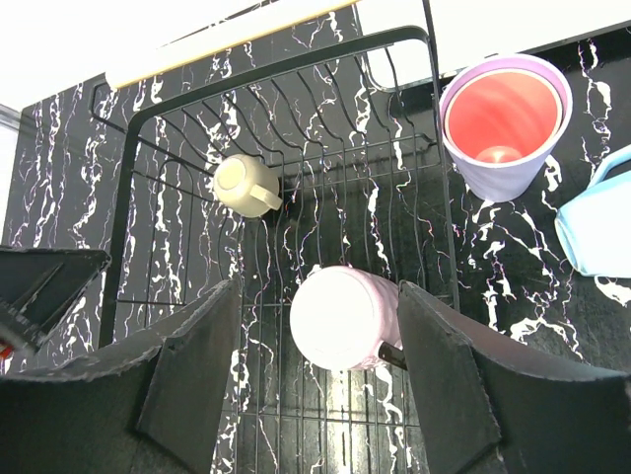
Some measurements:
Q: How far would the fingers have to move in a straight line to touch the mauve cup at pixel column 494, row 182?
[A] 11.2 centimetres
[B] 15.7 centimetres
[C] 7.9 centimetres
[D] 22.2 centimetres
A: D
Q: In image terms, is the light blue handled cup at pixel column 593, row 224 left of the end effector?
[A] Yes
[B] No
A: B
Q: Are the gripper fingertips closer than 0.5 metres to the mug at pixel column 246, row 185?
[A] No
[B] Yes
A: B
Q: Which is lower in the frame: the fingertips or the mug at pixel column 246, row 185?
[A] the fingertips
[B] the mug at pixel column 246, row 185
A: A
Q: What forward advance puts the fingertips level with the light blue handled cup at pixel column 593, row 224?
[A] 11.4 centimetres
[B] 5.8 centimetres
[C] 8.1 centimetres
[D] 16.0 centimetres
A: A
